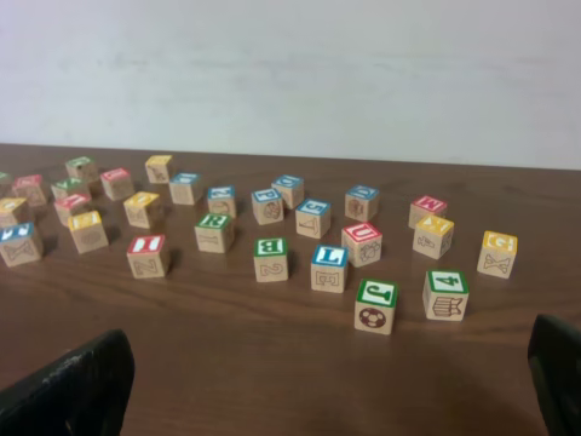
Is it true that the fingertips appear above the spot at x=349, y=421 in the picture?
Yes.
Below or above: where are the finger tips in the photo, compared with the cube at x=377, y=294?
Below.
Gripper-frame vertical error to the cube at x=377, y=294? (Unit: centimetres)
Down: 11.6 centimetres.
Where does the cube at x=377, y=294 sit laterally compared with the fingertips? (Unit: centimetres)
Right: 4.4 centimetres.
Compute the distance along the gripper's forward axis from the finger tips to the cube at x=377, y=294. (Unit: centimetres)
18.7 centimetres.
